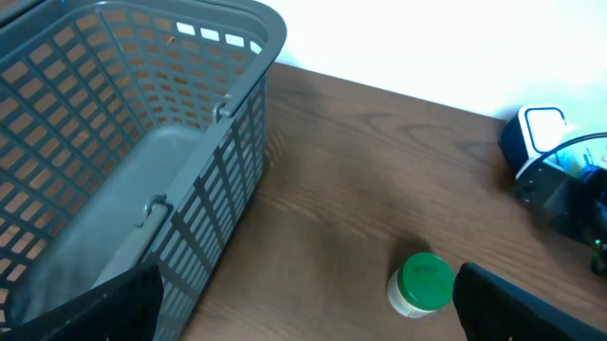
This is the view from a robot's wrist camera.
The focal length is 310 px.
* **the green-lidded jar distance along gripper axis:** 20.3 cm
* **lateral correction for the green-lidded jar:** right
